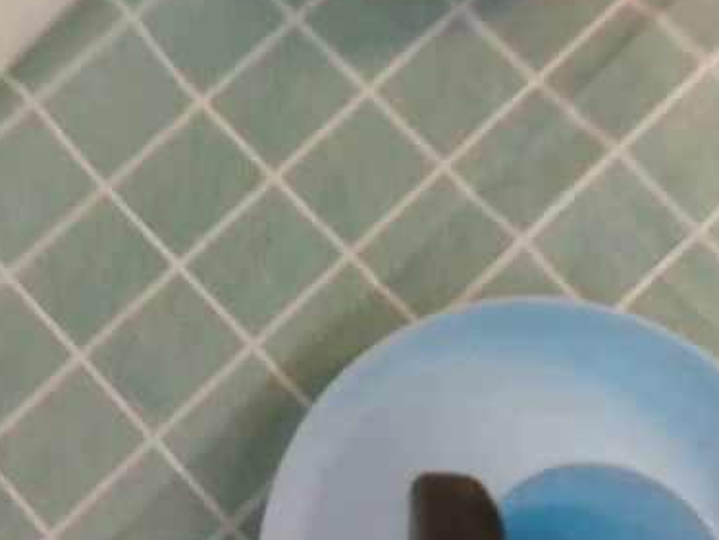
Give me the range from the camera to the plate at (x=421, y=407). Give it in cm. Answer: 40.5
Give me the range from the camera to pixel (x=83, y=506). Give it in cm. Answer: 40.4
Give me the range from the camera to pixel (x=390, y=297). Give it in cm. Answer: 42.0
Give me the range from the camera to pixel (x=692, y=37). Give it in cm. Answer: 45.2
